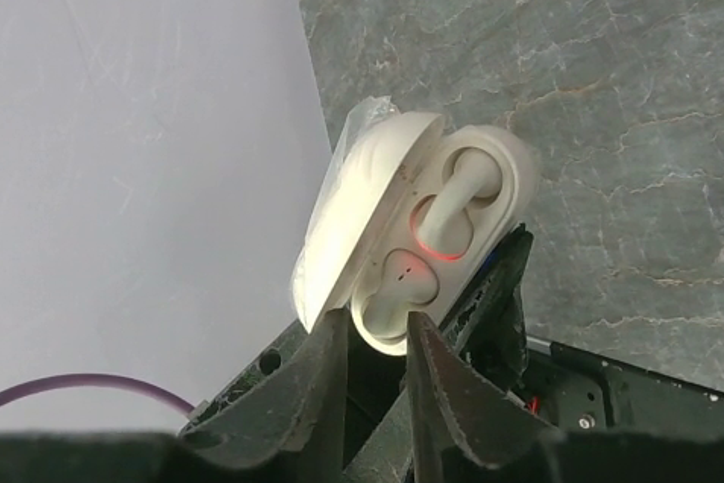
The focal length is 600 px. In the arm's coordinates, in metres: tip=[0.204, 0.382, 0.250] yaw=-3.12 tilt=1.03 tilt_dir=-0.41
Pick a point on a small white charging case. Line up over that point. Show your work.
Small white charging case: pixel (399, 163)
Where the gripper would land: (378, 322)
Offset right in the image ≈ 0.007 m
Offset up in the image ≈ 0.044 m
Image right, in the arm's axes = (cos(yaw), sin(yaw)) = (cos(-3.12), sin(-3.12)) = (-1.000, -0.022)
Image up, in the arm's axes = (-sin(yaw), cos(yaw)) = (0.022, -1.000)
Move = offset right · image right + offset up · image up = 0.007 · (-1.000, -0.022) + 0.044 · (0.022, -1.000) = (-0.006, -0.044) m
Target = tip + move = (0.204, 0.382) + (-0.006, -0.044) = (0.198, 0.338) m
Distance to move = √((-0.006)² + (-0.044)²) = 0.044 m
Lined up before moving (within 0.02 m)? 0.044 ≥ 0.02, so no
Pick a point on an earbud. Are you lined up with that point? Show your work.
Earbud: pixel (410, 284)
Where the gripper would land: (378, 322)
Offset right in the image ≈ 0.004 m
Offset up in the image ≈ 0.011 m
Image right, in the arm's axes = (cos(yaw), sin(yaw)) = (cos(-3.12), sin(-3.12)) = (-1.000, -0.022)
Image up, in the arm's axes = (-sin(yaw), cos(yaw)) = (0.022, -1.000)
Move = offset right · image right + offset up · image up = 0.004 · (-1.000, -0.022) + 0.011 · (0.022, -1.000) = (-0.004, -0.011) m
Target = tip + move = (0.204, 0.382) + (-0.004, -0.011) = (0.200, 0.371) m
Distance to move = √((-0.004)² + (-0.011)²) = 0.012 m
Lined up (within 0.02 m)? 0.012 < 0.02, so yes
